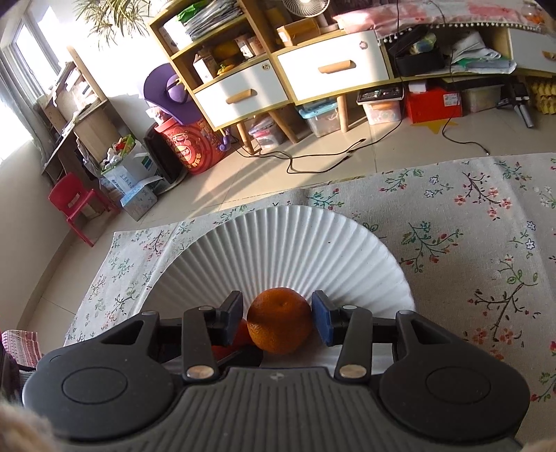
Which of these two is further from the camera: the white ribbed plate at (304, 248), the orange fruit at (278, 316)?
the white ribbed plate

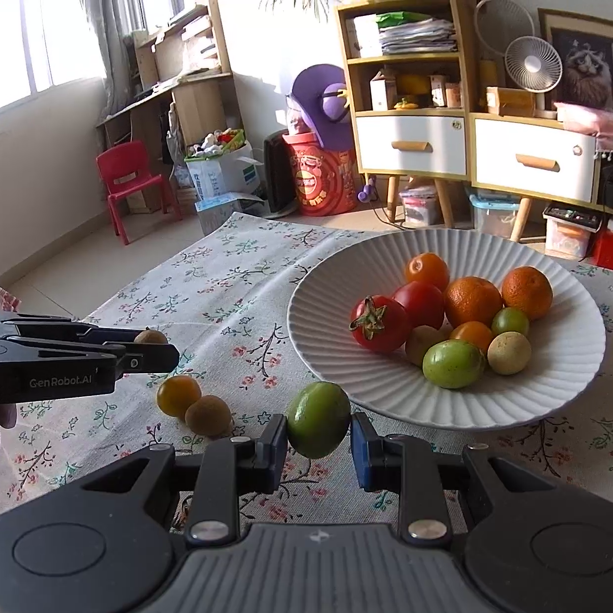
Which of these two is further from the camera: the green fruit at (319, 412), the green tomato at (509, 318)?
the green tomato

